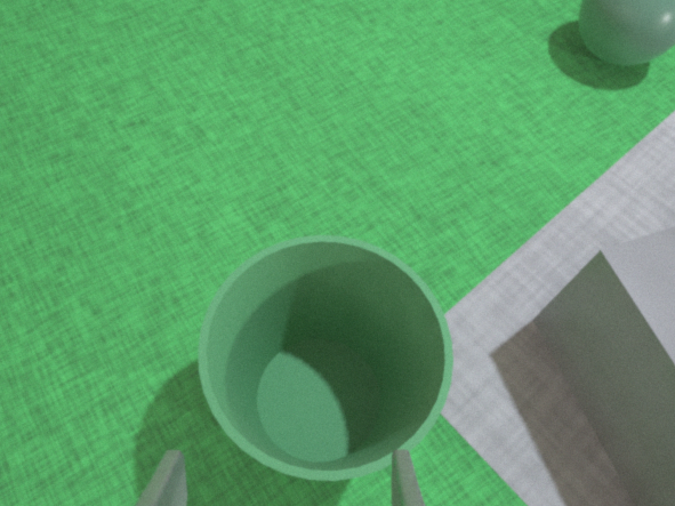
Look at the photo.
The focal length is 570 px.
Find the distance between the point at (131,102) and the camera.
35.4 centimeters
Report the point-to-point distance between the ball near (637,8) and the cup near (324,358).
27.7 centimeters
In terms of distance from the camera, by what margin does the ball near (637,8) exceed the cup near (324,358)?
6.6 centimeters
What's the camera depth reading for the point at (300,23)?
39.8 centimeters
